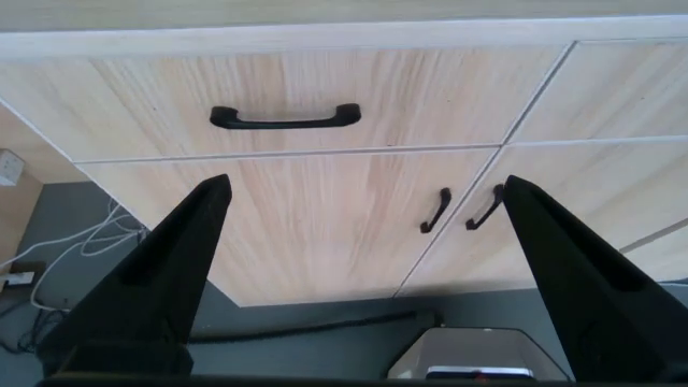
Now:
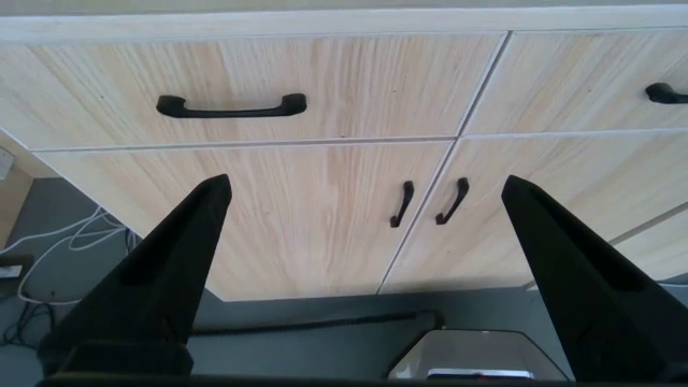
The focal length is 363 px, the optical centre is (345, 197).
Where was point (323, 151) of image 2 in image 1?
[366, 159]
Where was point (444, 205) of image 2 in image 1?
[477, 211]
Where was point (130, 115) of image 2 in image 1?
[180, 127]
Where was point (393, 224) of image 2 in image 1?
[424, 229]
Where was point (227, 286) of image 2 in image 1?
[246, 291]
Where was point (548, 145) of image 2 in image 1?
[590, 152]
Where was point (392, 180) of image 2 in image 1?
[430, 187]
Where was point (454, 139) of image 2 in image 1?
[498, 146]
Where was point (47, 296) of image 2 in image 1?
[60, 303]
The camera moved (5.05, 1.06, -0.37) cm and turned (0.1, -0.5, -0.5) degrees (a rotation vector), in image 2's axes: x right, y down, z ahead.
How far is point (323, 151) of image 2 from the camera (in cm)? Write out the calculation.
Same point in image 1: (366, 159)
Lens distortion: small
Without the rotation = (366, 159) rotated by (-0.1, 0.5, 0.5) degrees = (370, 160)
Shift in x = 370 − 323 = 47 px
Pixels from centre = 370 − 345 = 25 px
Depth = (focal length × move right − pixels from centre × move ahead) / shift = (363 × 5.05 − 25 × (-0.37)) / 47 = (1833.15 − (-9.25)) / 47 = 1842.4 / 47 = 39.2 cm
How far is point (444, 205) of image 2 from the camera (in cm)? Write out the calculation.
Same point in image 1: (477, 211)
Lens distortion: small
Without the rotation = (477, 211) rotated by (-0.1, 0.5, 0.5) degrees = (480, 213)
Shift in x = 480 − 444 = 36 px
Pixels from centre = 480 − 345 = 135 px
Depth = (focal length × move right − pixels from centre × move ahead) / shift = (363 × 5.05 − 135 × (-0.37)) / 36 = (1833.15 − (-49.95)) / 36 = 1883.1 / 36 = 52.3 cm
